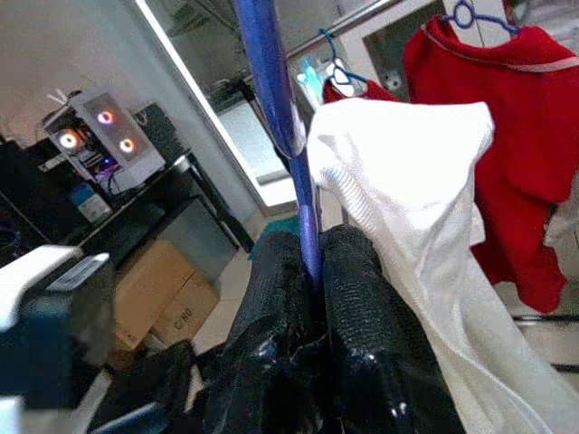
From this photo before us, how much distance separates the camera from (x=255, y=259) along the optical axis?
0.087m

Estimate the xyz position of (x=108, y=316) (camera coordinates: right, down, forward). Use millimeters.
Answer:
(-61, 36, 121)

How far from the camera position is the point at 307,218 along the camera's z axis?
80 mm

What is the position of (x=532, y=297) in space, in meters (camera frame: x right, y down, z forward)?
(0.557, 0.199, 0.814)

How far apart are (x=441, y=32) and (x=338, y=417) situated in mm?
688

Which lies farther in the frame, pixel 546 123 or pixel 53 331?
pixel 546 123

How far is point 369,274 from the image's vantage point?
7.0 centimetres

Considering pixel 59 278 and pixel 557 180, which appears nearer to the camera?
pixel 59 278

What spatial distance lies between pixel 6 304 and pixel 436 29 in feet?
2.260

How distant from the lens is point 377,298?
6.4 centimetres

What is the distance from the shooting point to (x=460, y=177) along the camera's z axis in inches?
5.34

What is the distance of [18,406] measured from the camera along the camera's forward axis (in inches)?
3.83

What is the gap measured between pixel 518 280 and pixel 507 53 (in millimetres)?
516

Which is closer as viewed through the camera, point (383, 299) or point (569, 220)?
point (383, 299)

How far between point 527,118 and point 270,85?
59.7 cm

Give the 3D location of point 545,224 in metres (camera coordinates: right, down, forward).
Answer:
(0.475, 0.026, 0.660)

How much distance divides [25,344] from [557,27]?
0.709m

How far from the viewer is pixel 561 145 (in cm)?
51.8

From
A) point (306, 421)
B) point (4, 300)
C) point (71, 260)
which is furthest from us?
point (71, 260)

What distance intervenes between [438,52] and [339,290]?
26.49 inches

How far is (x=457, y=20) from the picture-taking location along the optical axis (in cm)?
56.9

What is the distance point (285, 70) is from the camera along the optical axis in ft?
0.217

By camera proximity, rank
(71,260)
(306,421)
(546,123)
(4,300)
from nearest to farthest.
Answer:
(306,421), (4,300), (71,260), (546,123)
